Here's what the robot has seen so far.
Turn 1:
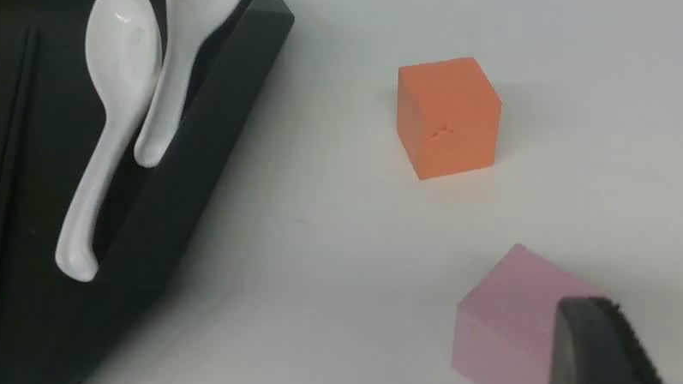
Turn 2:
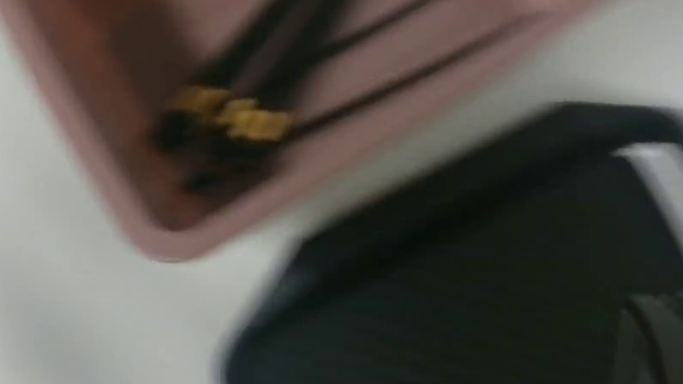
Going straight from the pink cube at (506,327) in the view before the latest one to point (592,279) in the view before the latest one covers 6.7 centimeters.
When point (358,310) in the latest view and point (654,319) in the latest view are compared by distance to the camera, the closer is point (654,319) in the latest view.
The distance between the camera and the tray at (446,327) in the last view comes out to 43.1 centimeters.
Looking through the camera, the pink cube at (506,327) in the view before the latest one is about 22.7 centimeters away.
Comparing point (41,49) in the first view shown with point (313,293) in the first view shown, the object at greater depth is point (41,49) in the first view shown.
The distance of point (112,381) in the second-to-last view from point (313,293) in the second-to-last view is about 7.3 centimeters.
